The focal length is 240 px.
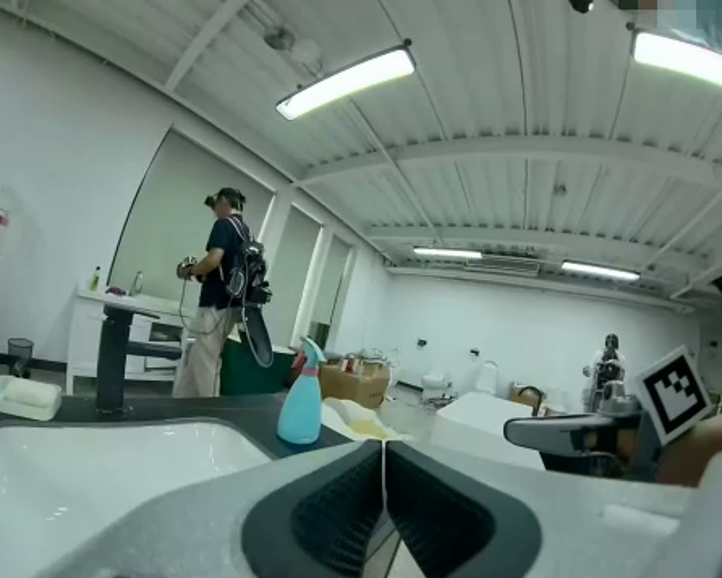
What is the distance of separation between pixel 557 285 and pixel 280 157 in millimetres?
4704

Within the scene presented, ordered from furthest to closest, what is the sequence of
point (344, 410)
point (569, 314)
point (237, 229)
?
1. point (569, 314)
2. point (344, 410)
3. point (237, 229)

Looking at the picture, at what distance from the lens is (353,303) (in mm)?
4831

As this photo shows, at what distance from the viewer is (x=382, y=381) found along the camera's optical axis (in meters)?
3.10

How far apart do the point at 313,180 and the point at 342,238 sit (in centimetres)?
145.7

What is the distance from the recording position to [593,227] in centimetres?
240.8

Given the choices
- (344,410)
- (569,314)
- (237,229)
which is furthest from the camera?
(569,314)

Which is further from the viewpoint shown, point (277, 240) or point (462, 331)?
point (462, 331)

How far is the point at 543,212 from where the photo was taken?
261.6 centimetres

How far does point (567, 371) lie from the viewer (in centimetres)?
321.3

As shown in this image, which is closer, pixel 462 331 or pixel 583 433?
pixel 583 433

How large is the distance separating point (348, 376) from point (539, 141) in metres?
3.07

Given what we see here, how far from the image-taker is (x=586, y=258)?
9.831 feet

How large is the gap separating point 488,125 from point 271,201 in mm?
2810

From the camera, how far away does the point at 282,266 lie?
3604 mm

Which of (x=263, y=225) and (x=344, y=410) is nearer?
(x=344, y=410)

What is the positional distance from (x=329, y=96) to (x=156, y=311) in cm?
224.1

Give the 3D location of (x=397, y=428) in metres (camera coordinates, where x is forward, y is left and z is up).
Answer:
(2.489, -0.399, -1.584)

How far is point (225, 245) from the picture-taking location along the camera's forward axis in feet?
4.87

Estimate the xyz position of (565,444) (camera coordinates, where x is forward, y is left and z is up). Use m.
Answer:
(0.149, -0.183, -0.135)

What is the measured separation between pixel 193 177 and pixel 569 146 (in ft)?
12.12

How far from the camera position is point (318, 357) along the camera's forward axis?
1.507 ft

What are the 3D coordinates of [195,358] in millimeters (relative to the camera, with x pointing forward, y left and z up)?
(1487, 1150, -447)
